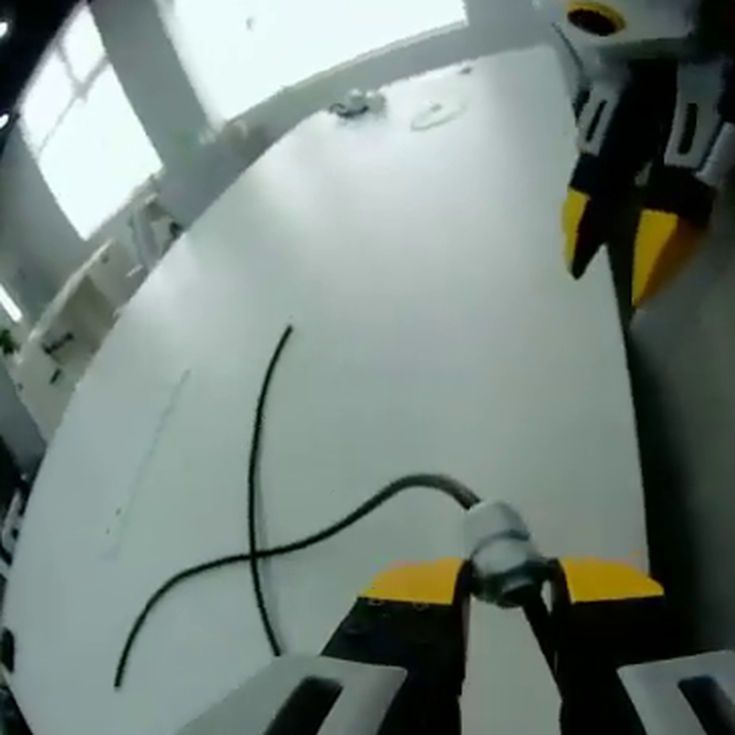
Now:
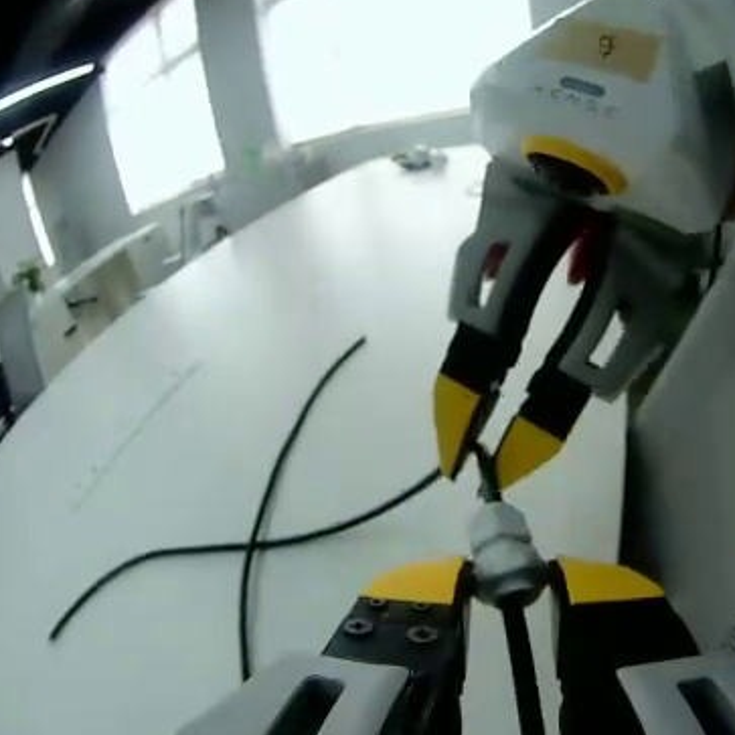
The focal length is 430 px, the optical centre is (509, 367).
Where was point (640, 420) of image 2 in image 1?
[636, 334]
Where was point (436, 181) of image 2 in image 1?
[378, 123]
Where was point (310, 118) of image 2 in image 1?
[240, 91]
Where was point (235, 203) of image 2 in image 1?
[182, 197]
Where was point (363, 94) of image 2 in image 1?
[286, 54]
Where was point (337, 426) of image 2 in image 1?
[337, 396]
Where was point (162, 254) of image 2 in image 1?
[125, 268]
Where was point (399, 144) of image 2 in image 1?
[332, 95]
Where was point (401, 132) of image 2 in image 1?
[329, 83]
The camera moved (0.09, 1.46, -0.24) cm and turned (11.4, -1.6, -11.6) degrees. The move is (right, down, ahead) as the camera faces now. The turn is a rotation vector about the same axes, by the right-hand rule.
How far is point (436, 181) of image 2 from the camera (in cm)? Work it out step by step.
Match in image 1: (378, 123)
Lens distortion: too large to triangulate
Estimated depth ~ 116.3 cm
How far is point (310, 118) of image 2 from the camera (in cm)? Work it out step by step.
Match in image 1: (240, 91)
Lens distortion: too large to triangulate
Estimated depth ~ 205.0 cm
